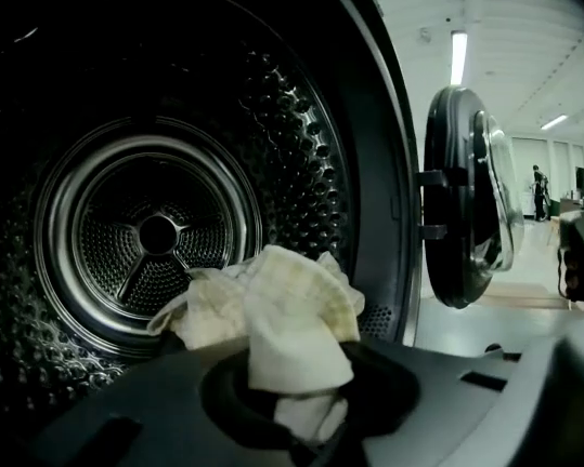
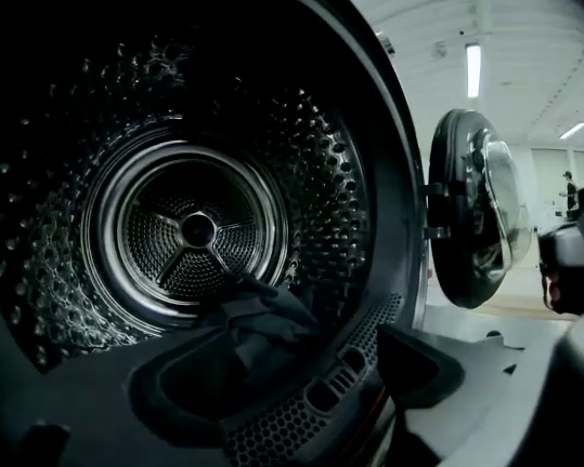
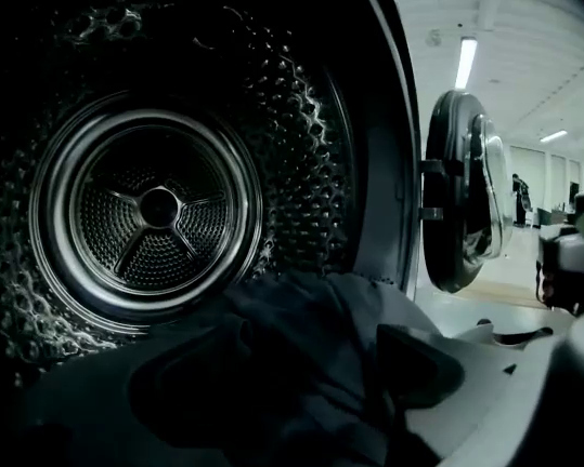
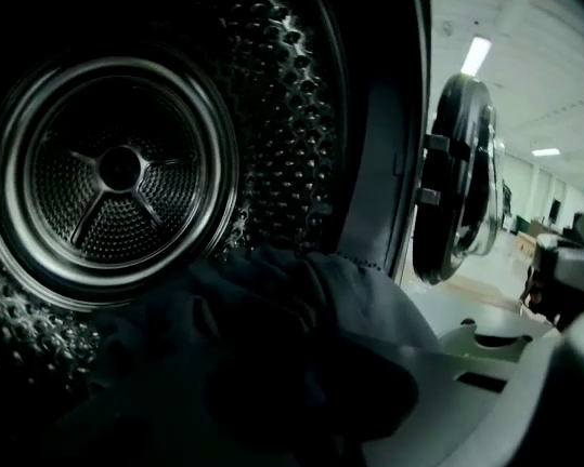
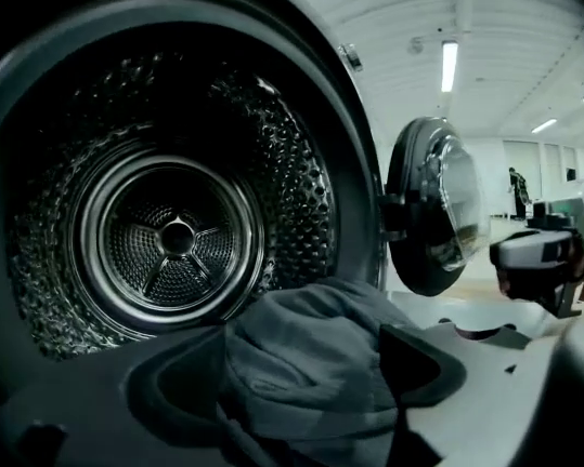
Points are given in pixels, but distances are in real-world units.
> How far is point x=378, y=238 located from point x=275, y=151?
Approx. 34.0 centimeters
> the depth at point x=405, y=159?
Approx. 24.3 centimeters
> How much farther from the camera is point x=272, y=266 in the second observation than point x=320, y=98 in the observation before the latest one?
29.0 centimeters
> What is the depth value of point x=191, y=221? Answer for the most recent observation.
Approx. 46.8 centimeters
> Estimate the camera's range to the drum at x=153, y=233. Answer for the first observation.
Approx. 34.0 centimeters
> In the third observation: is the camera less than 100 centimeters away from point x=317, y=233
Yes
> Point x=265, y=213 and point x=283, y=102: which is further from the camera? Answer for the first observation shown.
Point x=265, y=213
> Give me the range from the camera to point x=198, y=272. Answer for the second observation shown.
Approx. 42.9 centimeters
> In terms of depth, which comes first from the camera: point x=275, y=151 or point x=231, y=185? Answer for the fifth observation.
Point x=275, y=151
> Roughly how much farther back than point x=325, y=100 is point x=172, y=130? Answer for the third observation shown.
Approx. 6.4 centimeters
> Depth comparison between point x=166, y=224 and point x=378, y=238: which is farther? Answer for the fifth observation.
Point x=166, y=224
